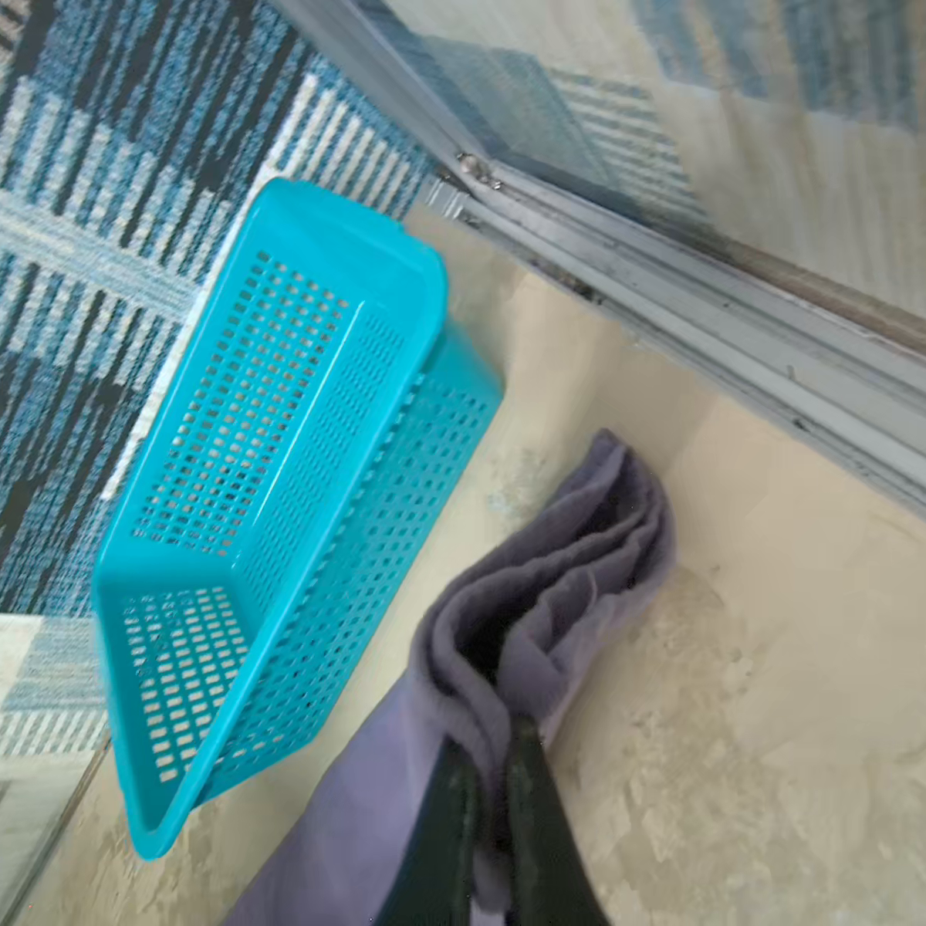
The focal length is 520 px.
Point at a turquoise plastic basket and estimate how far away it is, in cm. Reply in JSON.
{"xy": [329, 403], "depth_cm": 46.0}
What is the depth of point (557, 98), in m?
0.269
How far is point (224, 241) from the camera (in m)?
0.430
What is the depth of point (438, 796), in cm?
7.4
